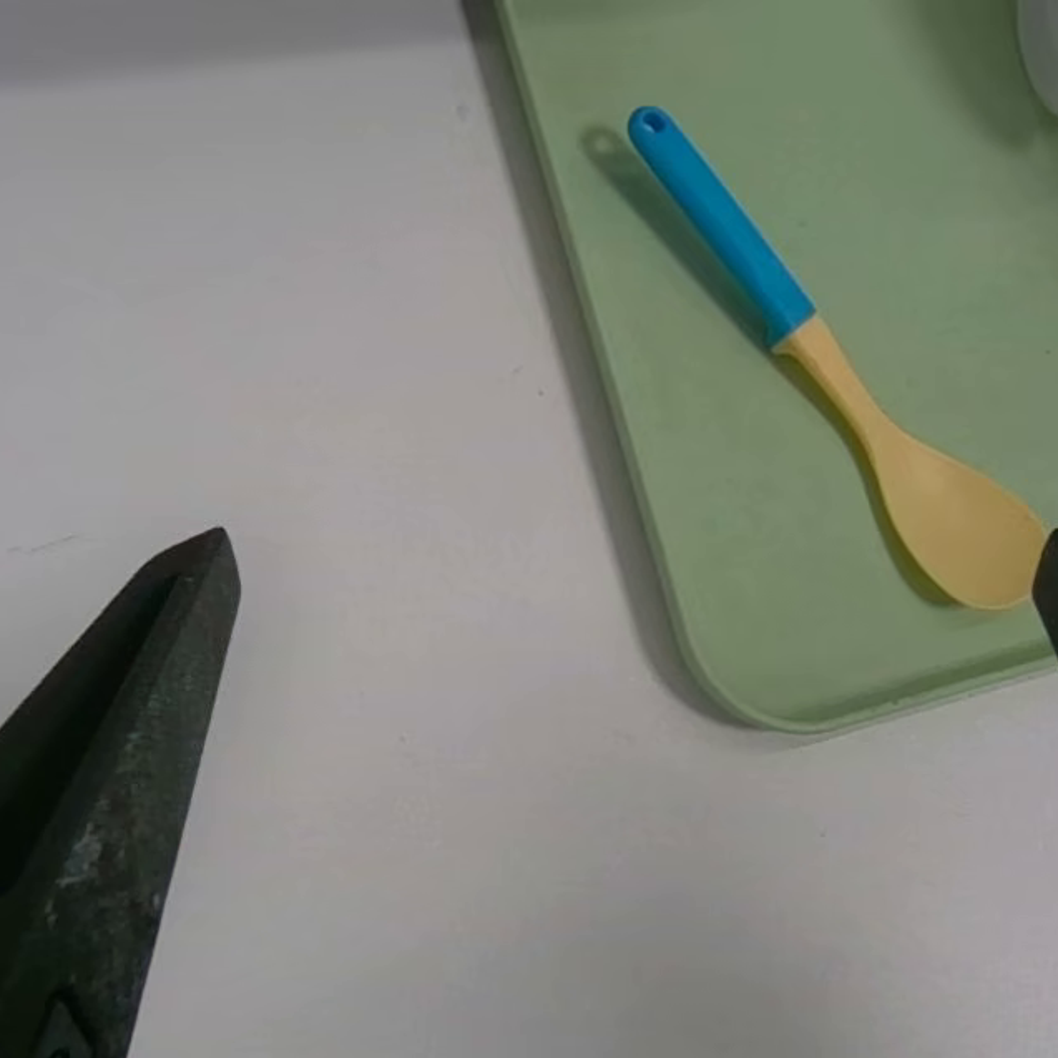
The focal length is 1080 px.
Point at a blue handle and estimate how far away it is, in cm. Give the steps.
Position in the image: (671, 155)
Opposite edges: (643, 107), (794, 329)
Apparent size = sqrt((794 - 643)^2 + (329 - 107)^2) = 268 px
True size ≈ 7.9 cm
Depth = focal length * true size / apparent size = 1080 * 7.9 / 268 = 31.8 cm
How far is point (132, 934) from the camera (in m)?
0.089
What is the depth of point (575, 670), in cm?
29.1
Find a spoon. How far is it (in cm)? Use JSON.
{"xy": [967, 529], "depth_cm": 32.1}
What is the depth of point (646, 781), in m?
0.289
